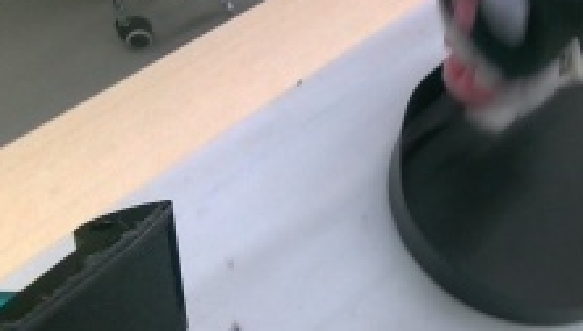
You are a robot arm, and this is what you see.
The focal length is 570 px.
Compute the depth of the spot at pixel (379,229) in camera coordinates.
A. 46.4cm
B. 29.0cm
B. 29.0cm
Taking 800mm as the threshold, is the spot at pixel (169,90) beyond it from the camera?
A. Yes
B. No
B. No
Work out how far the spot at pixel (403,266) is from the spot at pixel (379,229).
2.3cm
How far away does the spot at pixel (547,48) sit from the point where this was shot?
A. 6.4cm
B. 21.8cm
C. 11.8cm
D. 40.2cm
B. 21.8cm
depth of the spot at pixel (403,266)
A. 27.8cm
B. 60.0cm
A. 27.8cm
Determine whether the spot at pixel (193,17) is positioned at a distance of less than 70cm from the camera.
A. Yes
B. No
B. No
